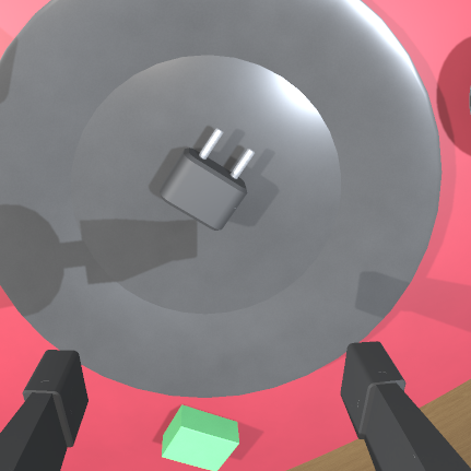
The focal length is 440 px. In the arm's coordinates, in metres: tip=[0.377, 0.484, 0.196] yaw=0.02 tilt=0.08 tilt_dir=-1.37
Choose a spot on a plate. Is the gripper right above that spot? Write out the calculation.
Plate: pixel (155, 268)
Where the gripper would land: (206, 225)
Offset right in the picture ≈ -0.031 m
Offset up in the picture ≈ -0.034 m
Picture right, in the arm's axes = (cos(yaw), sin(yaw)) = (cos(0.02), sin(0.02)) = (1.000, 0.020)
Picture up, in the arm's axes = (-sin(yaw), cos(yaw)) = (-0.020, 1.000)
Move = offset right × picture right + offset up × picture up = -0.031 × (1.000, 0.020) + (-0.034) × (-0.020, 1.000) = (-0.030, -0.035) m
Goal = tip + move = (0.377, 0.484) + (-0.030, -0.035) = (0.347, 0.449) m
Distance to move = √((-0.030)² + (-0.035)²) = 0.046 m
Lined up (within 0.02 m)? 0.046 ≥ 0.02, so no
